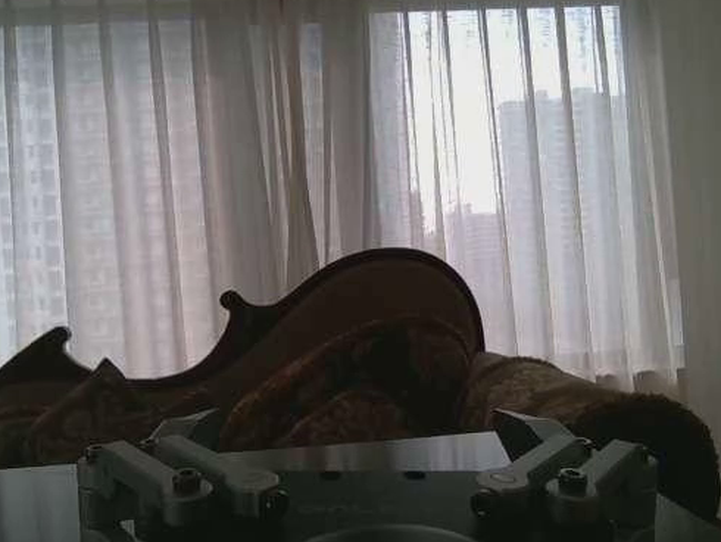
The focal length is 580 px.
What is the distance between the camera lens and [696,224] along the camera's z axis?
1.99 metres

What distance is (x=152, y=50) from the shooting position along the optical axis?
236.2cm

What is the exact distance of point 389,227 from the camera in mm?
2486

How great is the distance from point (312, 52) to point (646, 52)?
1.48 m

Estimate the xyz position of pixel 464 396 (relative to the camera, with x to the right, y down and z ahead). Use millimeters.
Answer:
(274, 334, 1527)

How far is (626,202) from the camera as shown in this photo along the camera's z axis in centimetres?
259.1

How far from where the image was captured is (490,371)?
153.7cm

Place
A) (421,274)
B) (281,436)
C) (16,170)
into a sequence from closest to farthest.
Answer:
(281,436)
(421,274)
(16,170)

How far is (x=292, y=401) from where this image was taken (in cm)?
153.7

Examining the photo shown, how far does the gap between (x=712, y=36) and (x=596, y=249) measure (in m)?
0.96

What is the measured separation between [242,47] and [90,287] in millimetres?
1185

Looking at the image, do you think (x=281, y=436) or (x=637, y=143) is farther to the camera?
(x=637, y=143)

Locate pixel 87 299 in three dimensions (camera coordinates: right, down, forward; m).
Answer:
(-1.124, 0.118, 2.305)

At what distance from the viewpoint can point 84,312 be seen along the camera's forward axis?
2302 millimetres

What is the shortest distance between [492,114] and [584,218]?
0.61m

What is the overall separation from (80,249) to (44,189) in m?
0.29

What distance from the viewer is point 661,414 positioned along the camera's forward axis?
1025 mm

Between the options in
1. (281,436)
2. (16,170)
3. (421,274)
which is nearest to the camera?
(281,436)

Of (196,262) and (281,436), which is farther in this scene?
(196,262)

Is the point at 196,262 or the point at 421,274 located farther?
the point at 196,262

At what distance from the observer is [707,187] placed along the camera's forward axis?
1.93 meters

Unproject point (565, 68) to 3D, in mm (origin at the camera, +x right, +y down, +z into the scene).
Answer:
(898, -887, 2583)

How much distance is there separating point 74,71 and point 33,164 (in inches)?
16.54
